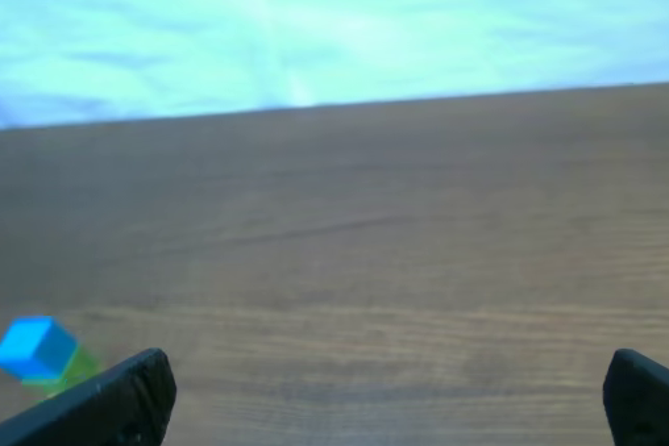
Estimate the distance between the camera and the small matte blue cube at (x=36, y=347). In millimeters, please. Just the number.
=> 255
